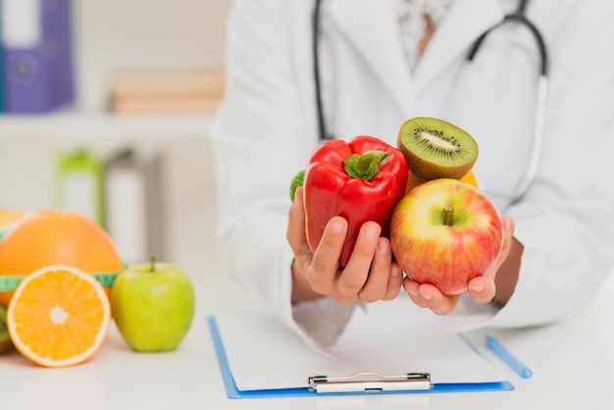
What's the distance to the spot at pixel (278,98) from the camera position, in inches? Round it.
Looks like 60 inches.
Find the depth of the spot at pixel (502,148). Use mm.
The spot at pixel (502,148) sits about 1469 millimeters away.
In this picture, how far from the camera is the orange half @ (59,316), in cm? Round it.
Roughly 118 centimeters from the viewpoint.
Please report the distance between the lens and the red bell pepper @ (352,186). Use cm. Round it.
Somewhere near 105 centimeters.
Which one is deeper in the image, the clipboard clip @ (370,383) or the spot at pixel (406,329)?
Probably the spot at pixel (406,329).
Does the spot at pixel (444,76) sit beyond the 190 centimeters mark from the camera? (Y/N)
N
